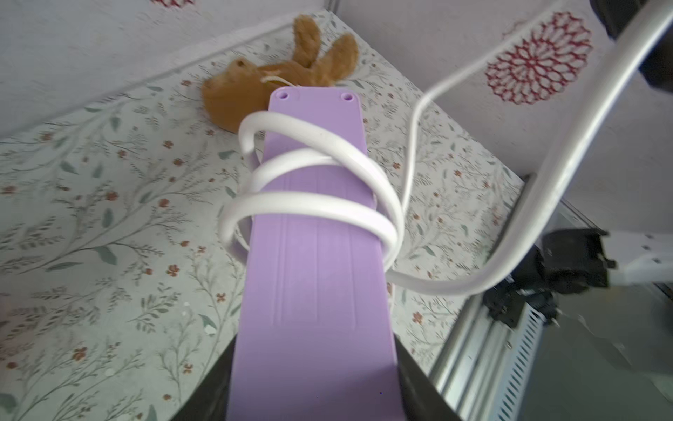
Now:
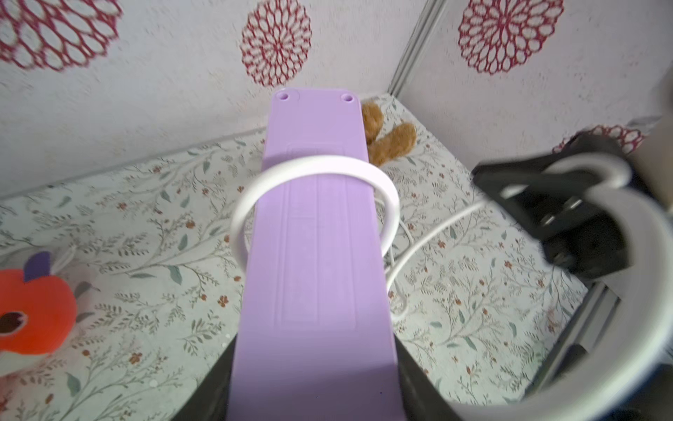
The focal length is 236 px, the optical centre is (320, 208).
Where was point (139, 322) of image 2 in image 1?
[73, 316]
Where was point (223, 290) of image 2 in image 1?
[170, 259]
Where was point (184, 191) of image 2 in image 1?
[93, 157]
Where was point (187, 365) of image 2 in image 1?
[145, 344]
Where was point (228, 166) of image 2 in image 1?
[145, 119]
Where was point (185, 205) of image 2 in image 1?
[98, 174]
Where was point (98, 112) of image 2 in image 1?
out of view
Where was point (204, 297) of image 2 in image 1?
[149, 271]
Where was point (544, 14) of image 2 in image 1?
out of view
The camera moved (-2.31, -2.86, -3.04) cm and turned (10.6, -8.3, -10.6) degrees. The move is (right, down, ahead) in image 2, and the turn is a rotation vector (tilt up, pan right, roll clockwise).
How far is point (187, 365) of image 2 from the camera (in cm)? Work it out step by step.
Match in image 1: (145, 344)
Lens distortion: small, but non-square pixels can throw off triangulation
Depth ≈ 32.8 cm
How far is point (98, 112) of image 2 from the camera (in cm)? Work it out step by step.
Match in image 1: out of view, so can't triangulate
Depth ≈ 38.7 cm
